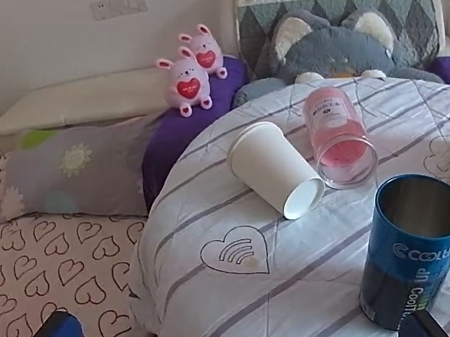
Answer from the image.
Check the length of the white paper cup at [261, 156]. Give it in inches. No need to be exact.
4 in
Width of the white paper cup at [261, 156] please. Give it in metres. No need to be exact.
0.06 m
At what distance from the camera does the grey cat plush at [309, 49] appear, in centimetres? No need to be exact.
103 cm
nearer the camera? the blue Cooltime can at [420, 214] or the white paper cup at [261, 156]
The blue Cooltime can
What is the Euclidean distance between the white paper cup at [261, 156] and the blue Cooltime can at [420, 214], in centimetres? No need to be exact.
18 cm
